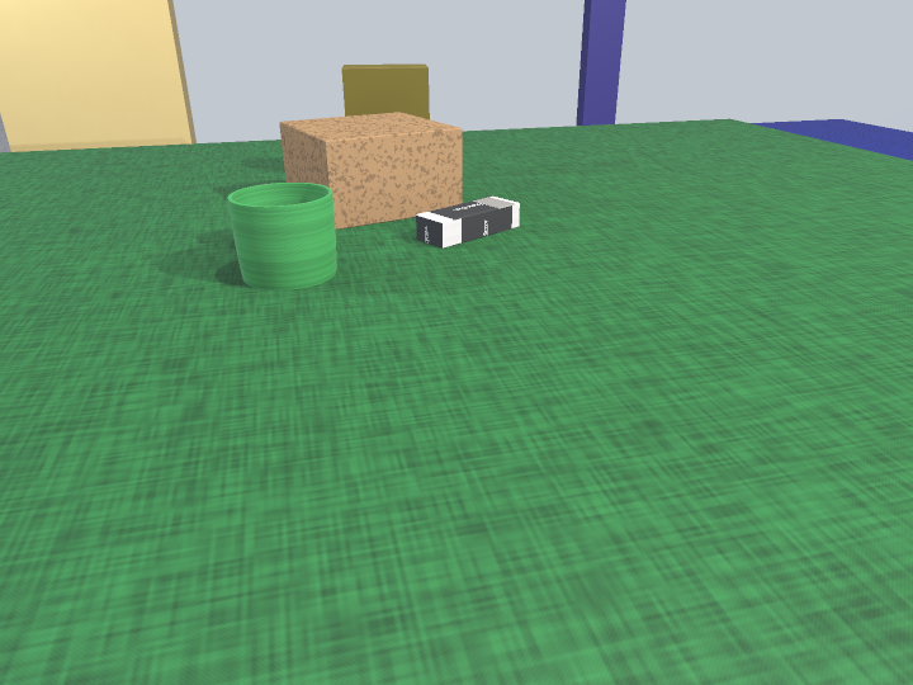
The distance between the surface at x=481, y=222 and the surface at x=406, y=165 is 8.5 centimetres.
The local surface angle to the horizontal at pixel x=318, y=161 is 90 degrees.
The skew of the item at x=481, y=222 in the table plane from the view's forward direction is 48 degrees.
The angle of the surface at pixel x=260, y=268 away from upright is 4 degrees.
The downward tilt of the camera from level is 26 degrees.
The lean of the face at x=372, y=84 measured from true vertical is 0 degrees.
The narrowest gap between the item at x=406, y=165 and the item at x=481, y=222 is 3.9 centimetres.
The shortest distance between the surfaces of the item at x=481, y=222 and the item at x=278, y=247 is 7.5 centimetres.
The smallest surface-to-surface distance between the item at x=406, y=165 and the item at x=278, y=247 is 6.6 centimetres.
